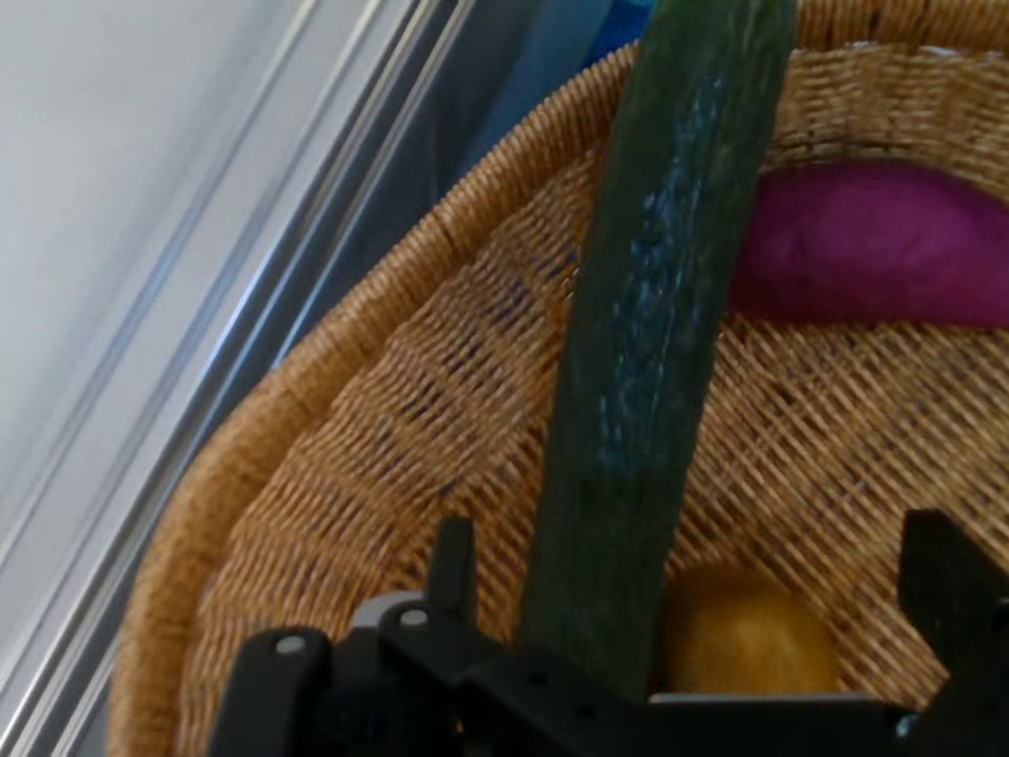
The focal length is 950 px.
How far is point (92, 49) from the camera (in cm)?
46.4
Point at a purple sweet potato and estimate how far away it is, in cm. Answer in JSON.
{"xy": [883, 243], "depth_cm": 26.6}
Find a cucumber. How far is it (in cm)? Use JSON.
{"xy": [664, 314], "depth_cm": 23.9}
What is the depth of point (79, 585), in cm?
39.6
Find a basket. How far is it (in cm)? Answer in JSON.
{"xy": [394, 442], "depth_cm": 31.6}
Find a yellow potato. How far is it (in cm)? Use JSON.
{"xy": [741, 641], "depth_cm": 24.4}
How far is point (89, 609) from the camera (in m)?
0.397
